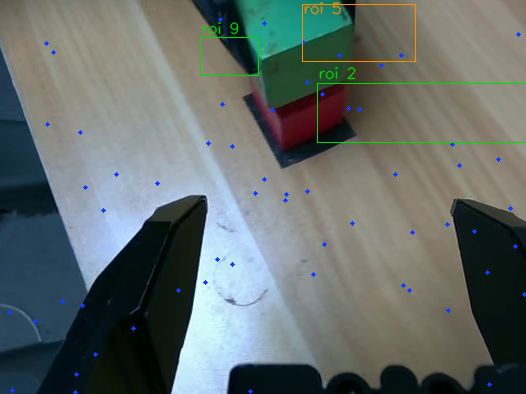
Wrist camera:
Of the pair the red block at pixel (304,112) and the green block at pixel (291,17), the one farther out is the red block.
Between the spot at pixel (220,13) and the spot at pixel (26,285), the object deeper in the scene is the spot at pixel (26,285).
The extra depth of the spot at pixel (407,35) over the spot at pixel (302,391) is 0.209 metres.
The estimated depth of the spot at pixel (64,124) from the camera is 0.266 metres.
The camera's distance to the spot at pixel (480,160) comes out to 0.242 metres.
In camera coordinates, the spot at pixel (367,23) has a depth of 0.274 metres.
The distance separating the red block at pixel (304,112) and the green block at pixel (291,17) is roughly 0.058 metres.
